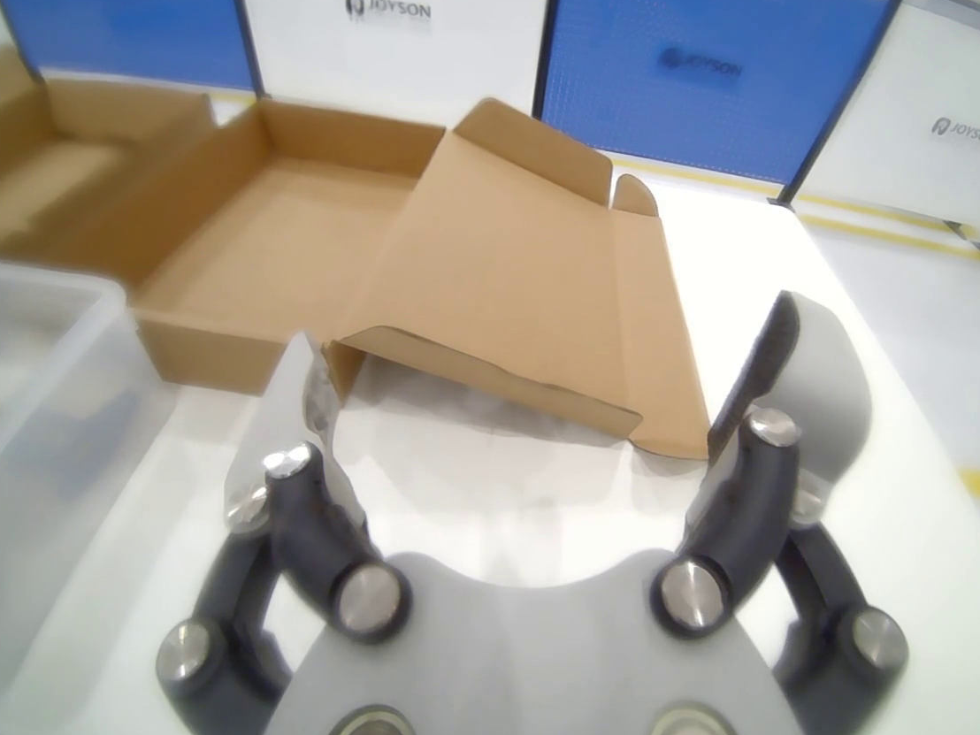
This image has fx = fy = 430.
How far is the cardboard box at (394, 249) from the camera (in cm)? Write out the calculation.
True size: about 48.8 cm
Opposite edges: (106, 207), (676, 291)
Size in the image = sqrt((676 - 106)^2 + (291 - 207)^2) = 576 px
Depth = focal length * true size / size in the image = 430 * 48.8 / 576 = 36.4 cm
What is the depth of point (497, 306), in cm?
31.9
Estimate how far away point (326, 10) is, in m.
1.954
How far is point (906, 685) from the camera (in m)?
0.219
